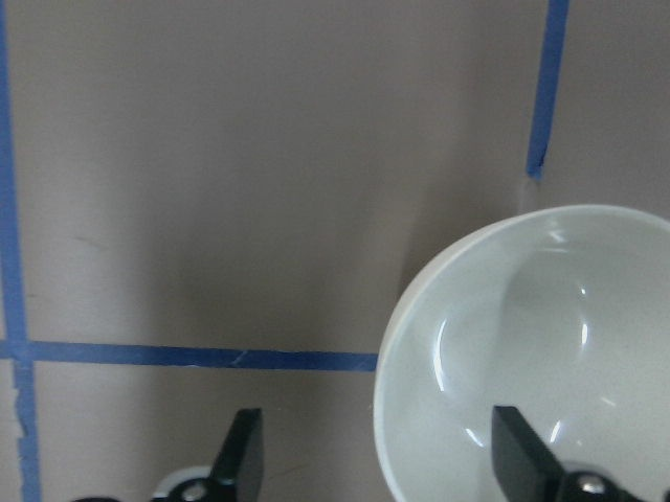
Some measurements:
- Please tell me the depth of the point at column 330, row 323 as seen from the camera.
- Approximately 0.265 m
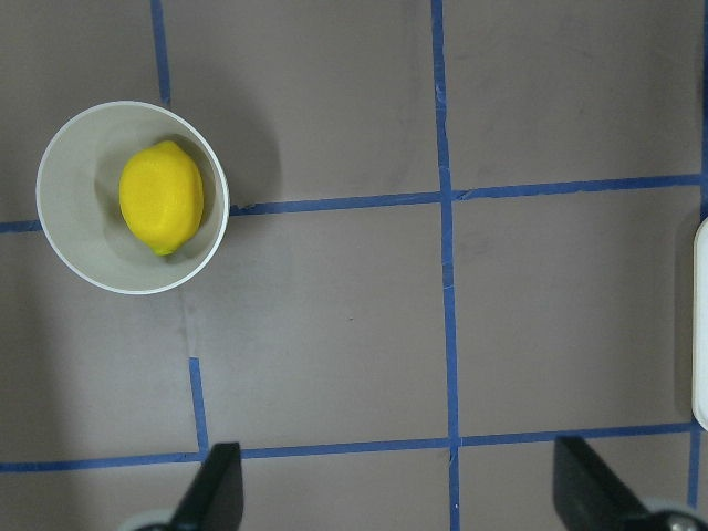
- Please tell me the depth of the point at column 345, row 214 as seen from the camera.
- Approximately 0.470 m
